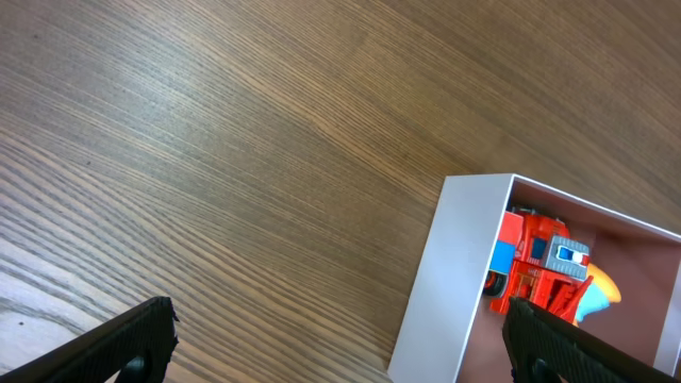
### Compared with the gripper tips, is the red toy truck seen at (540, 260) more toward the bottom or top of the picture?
Top

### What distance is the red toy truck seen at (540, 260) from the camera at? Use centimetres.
28.5 centimetres

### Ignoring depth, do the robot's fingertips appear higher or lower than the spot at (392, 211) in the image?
Lower

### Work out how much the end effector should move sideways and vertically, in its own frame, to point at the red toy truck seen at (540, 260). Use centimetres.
Right by 16.5 centimetres / down by 10.4 centimetres

